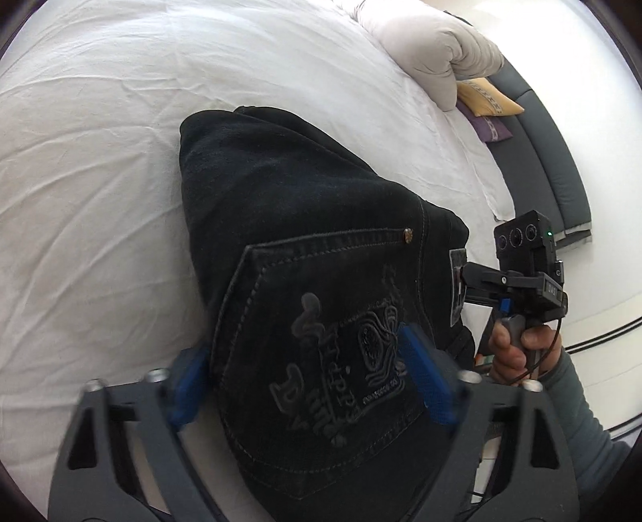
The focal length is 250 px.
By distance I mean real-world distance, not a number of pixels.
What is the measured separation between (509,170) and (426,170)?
4.693 feet

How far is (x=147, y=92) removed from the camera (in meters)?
0.107

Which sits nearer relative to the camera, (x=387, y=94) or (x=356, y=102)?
(x=356, y=102)

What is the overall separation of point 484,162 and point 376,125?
103.5cm

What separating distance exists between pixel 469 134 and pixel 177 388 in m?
1.360

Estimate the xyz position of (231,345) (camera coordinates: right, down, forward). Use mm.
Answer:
(-33, 33, 90)

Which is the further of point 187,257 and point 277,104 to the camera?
point 277,104

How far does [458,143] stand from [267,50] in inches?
37.97

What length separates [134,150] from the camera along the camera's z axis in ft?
0.326

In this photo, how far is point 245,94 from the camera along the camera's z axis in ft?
0.528

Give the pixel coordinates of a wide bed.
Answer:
[120, 169]

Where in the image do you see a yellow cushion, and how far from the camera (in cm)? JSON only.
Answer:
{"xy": [487, 98], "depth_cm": 100.2}

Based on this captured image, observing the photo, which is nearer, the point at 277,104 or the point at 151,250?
the point at 151,250

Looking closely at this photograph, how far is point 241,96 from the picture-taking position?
15.7cm

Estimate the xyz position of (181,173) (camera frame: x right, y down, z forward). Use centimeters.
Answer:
(-7.1, -4.7, 11.3)

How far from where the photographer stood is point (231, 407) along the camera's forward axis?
3.49 inches

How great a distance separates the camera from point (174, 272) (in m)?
0.103

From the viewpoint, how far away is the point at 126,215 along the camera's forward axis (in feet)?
0.304

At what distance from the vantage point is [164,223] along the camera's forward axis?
0.345ft

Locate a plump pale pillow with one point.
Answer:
(433, 52)

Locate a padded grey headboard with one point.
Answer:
(562, 169)
